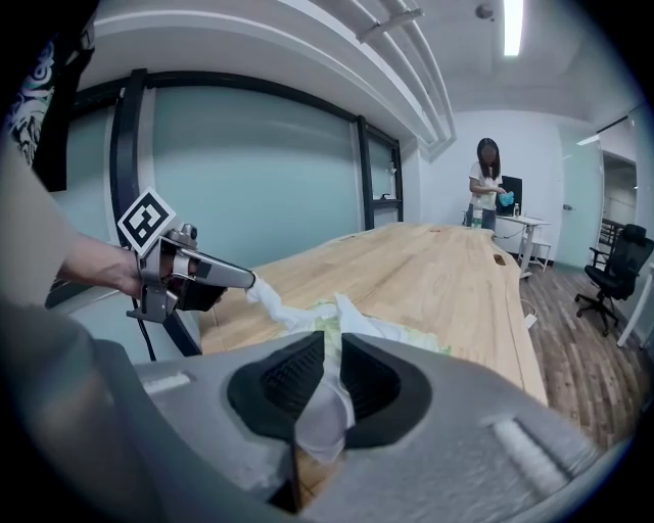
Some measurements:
[request] depth from camera for the point at (274, 304)
[centimeters]
[reply] 23.2
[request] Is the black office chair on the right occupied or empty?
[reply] Empty
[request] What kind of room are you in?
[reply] It looks like an office-style room with white walls, frosted panels and a wood-look floor.
[request] Camera distance of the spot at pixel (282, 266) (centimeters)?
[reply] 53.0
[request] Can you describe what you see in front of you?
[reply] Two grippers, one of them held by a person's hand at the left, are handling a soft white material over a light wooden table, while a person with long dark hair stands by a desk in the background.
[request] Is the long tabletop at (450, 266) nearer to the point the photo was taken from than the spot at pixel (406, 242)?
[reply] yes
